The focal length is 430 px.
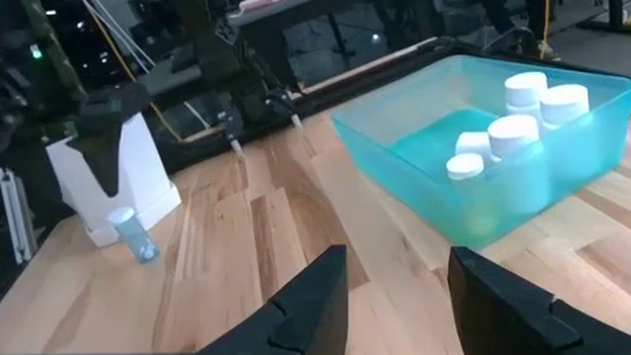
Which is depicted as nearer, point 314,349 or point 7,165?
point 314,349

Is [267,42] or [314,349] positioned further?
[267,42]

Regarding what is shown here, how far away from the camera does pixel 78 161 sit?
0.530m

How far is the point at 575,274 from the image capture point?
0.859ft

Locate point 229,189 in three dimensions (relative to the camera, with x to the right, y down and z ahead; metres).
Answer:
(-0.116, 0.018, 0.599)

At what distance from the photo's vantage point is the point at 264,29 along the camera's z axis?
1.160 meters

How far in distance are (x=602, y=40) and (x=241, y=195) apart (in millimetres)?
3409

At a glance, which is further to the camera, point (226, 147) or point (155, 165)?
point (226, 147)

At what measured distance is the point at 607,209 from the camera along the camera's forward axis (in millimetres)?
298

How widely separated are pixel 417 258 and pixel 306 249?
4.51 inches

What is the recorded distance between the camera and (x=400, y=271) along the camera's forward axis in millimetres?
330

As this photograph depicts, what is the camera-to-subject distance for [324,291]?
79 mm

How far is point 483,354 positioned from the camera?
0.079 metres

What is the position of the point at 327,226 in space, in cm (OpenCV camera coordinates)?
(1.4, 5.0, 42.7)

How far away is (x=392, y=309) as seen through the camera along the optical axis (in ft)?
0.983

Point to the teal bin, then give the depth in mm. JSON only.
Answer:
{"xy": [593, 124], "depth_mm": 300}

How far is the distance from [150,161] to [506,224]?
1.521 feet

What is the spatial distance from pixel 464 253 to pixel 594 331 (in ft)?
0.133
